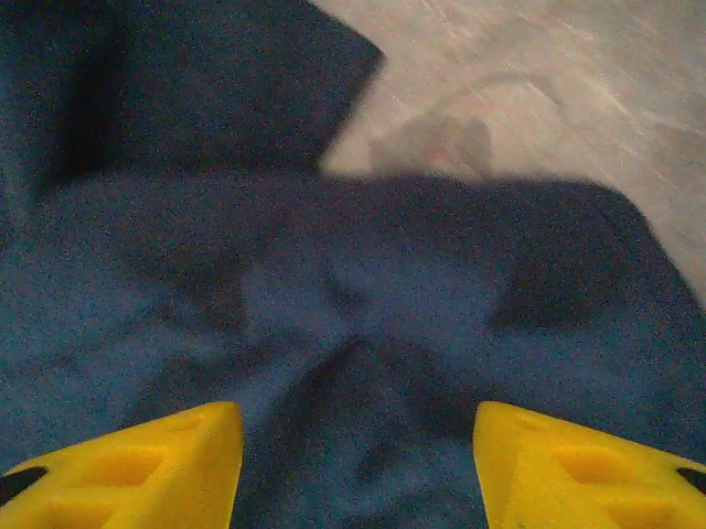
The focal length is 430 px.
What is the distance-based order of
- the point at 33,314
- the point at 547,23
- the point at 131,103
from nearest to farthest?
1. the point at 547,23
2. the point at 131,103
3. the point at 33,314

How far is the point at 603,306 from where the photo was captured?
103 mm

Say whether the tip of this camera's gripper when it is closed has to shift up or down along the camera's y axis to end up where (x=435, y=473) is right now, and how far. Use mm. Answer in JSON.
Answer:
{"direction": "down", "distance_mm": 26}

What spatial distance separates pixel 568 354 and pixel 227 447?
8.3 cm

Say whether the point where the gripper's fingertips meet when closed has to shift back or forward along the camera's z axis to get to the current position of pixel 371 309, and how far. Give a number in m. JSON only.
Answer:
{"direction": "forward", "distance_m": 0.024}

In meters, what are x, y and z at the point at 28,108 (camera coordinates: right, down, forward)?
(-0.086, -0.040, 0.111)

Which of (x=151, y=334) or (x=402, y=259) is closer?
(x=402, y=259)

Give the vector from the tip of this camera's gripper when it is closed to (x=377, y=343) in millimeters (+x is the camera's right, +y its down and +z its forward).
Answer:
(5, -12, 27)

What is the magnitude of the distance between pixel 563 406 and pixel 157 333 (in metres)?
0.117

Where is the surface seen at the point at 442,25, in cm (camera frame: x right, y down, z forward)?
(1.9, -5.3, 9.6)

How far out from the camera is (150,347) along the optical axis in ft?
0.436

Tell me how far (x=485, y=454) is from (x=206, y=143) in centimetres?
9.8

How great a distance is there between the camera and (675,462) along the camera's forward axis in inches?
2.56

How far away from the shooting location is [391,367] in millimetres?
122

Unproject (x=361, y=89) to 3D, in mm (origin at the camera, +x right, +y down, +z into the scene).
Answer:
(1, -40, 101)

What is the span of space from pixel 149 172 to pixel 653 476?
129 mm

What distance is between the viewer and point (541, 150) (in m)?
0.098

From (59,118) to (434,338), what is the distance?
0.380ft

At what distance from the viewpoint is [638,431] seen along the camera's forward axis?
0.344 feet

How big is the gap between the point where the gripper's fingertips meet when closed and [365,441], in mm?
38

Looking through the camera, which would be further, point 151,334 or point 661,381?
point 151,334

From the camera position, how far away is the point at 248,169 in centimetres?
11.3

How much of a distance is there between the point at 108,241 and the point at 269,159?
0.057 m

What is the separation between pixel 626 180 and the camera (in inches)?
3.79

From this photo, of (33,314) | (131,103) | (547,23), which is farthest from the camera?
(33,314)

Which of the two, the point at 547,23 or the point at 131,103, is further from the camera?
the point at 131,103

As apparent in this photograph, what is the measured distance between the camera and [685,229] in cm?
9.6
